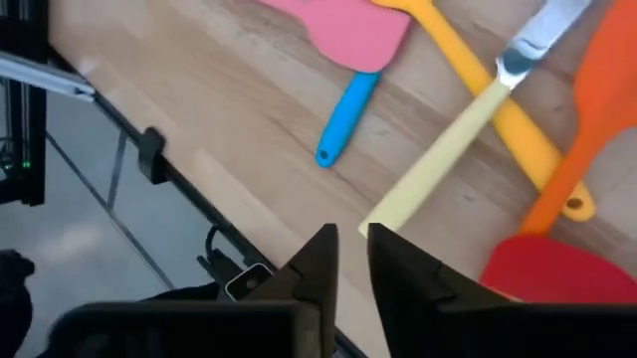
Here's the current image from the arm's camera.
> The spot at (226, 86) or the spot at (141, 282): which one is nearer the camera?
It looks like the spot at (226, 86) is nearer.
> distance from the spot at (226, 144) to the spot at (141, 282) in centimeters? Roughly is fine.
roughly 223 centimeters
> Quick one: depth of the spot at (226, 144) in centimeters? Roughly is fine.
Roughly 29 centimeters from the viewpoint.
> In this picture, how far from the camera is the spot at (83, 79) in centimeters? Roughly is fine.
I'd estimate 39 centimeters.
